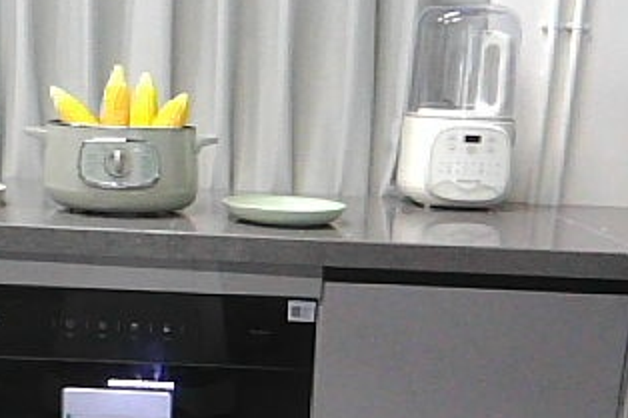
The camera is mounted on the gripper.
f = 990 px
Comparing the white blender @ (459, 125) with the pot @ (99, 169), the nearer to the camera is the pot.
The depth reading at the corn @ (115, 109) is 5ft.
